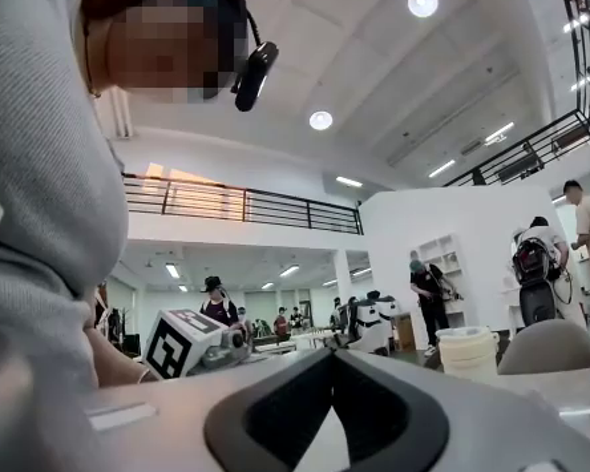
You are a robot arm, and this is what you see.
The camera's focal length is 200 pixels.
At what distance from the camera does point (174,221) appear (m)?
Its depth is about 3.423 m.
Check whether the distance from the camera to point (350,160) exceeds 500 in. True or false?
False
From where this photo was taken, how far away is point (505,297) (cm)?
Roughly 173.9 cm.
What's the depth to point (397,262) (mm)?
3749 mm.
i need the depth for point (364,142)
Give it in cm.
Roughly 608.7 cm.
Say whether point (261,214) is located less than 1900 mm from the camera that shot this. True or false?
False
